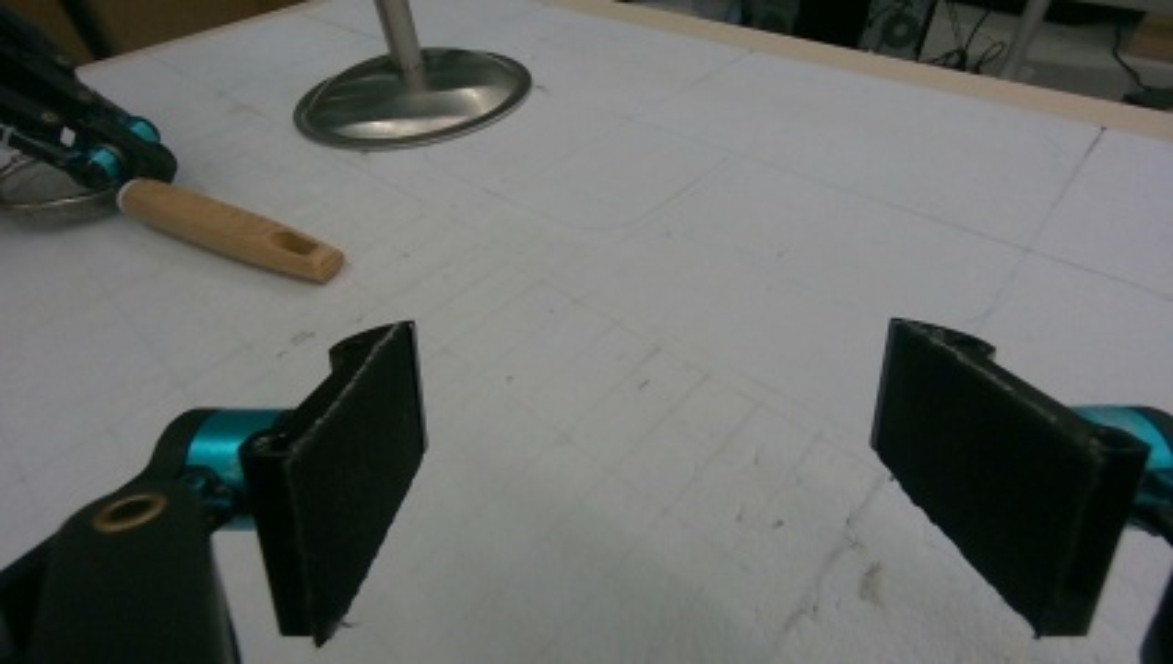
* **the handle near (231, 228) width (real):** 2cm
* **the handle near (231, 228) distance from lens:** 25cm
